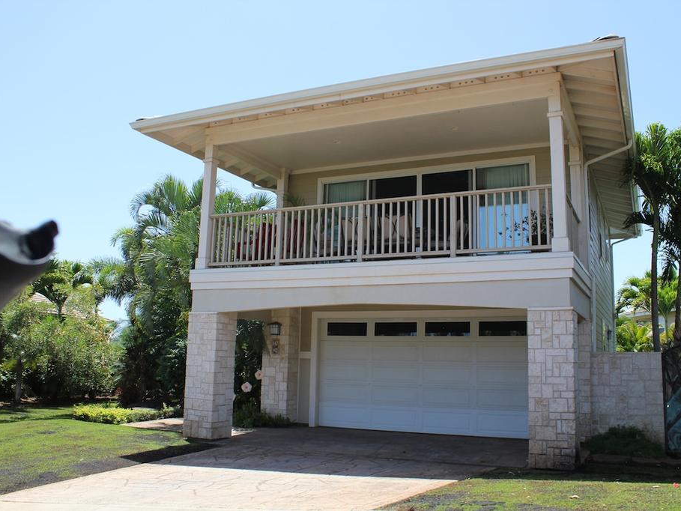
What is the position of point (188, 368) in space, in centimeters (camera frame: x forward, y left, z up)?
(1121, 266, -197)

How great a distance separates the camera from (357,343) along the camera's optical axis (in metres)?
13.4

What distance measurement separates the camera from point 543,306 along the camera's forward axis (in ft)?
29.0

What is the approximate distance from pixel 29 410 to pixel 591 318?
12894 mm

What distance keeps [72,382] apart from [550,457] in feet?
45.0

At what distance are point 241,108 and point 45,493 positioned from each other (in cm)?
652

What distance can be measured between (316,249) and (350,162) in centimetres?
259

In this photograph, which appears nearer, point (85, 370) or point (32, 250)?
point (32, 250)

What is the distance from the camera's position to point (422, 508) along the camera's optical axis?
240 inches

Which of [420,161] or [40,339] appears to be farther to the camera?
[40,339]

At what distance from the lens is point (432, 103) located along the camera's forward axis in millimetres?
10029

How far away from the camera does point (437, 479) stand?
8.02 meters

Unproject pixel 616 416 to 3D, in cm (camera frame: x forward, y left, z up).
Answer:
(1018, -446, -261)

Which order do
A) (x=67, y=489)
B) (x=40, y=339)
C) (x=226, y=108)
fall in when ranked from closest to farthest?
(x=67, y=489), (x=226, y=108), (x=40, y=339)

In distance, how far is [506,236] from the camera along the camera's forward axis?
10496 mm

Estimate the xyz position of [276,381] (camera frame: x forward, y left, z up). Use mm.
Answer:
(13515, 1346, -2672)

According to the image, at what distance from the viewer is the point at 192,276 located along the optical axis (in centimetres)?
1152

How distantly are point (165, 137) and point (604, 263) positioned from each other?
11.0 metres

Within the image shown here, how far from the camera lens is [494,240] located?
967 cm

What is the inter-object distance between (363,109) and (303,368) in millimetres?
6008

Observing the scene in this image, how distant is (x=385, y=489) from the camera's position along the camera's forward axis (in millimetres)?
7434

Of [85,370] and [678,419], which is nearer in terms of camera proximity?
[678,419]

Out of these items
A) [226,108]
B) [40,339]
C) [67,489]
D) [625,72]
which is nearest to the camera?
[67,489]
